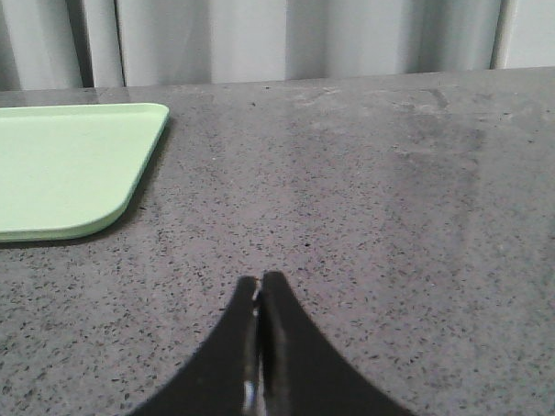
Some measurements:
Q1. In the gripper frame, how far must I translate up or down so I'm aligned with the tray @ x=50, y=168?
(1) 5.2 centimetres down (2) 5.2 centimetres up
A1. 1

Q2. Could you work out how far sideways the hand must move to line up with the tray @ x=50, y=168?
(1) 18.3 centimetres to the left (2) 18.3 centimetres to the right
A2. 1

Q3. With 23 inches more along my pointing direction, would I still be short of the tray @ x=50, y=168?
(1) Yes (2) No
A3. 2

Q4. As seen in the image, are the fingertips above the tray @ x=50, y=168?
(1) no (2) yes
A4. 1

